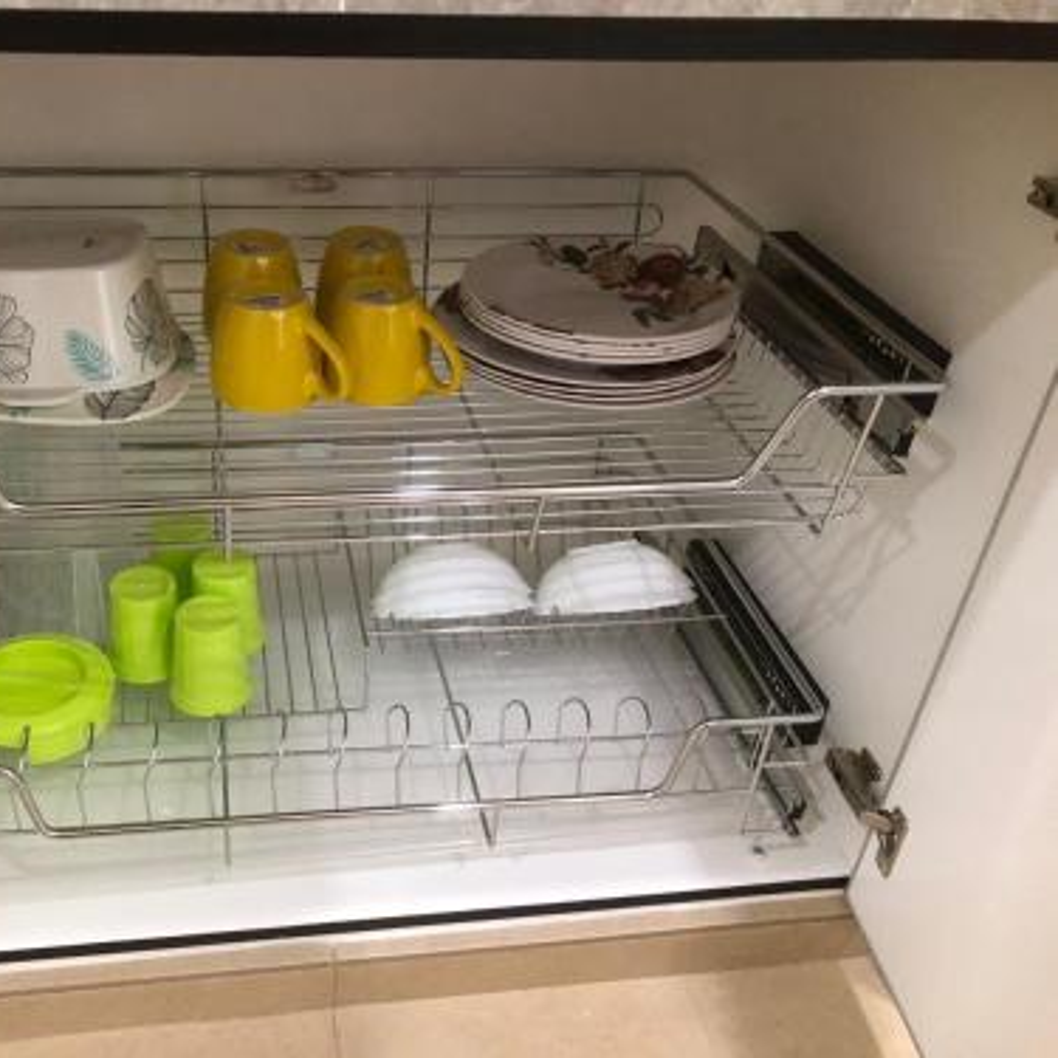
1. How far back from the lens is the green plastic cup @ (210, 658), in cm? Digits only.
134.9
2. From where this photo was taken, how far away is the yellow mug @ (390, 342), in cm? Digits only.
121.6
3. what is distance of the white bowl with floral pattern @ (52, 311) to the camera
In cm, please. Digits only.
118.3
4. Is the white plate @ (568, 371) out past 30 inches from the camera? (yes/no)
yes
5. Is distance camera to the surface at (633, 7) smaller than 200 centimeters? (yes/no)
yes
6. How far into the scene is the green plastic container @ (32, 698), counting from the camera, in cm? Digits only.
136.0
